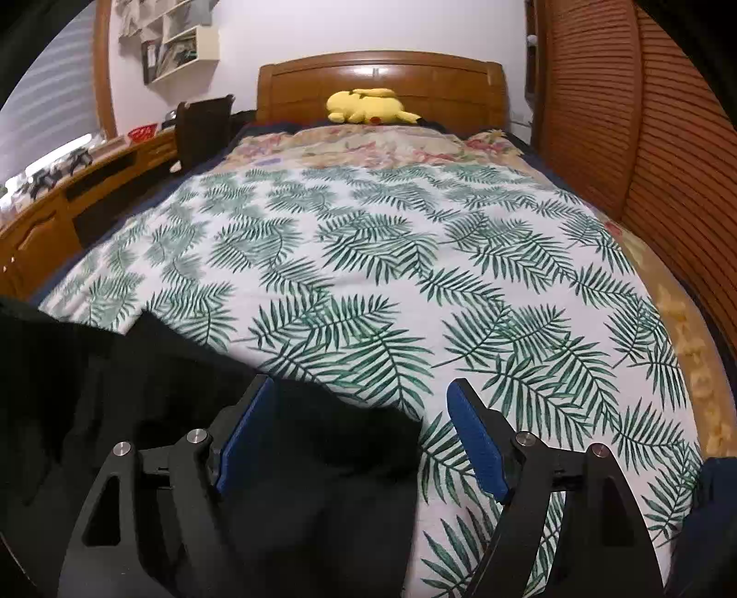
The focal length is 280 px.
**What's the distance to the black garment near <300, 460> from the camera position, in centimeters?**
18.5 cm, roughly.

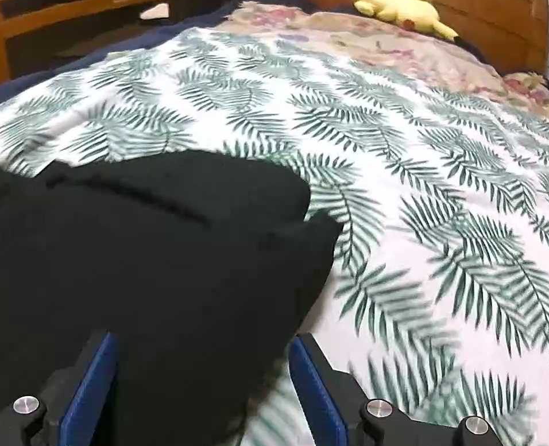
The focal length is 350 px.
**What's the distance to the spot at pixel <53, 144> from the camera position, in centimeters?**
35.2 cm, roughly.

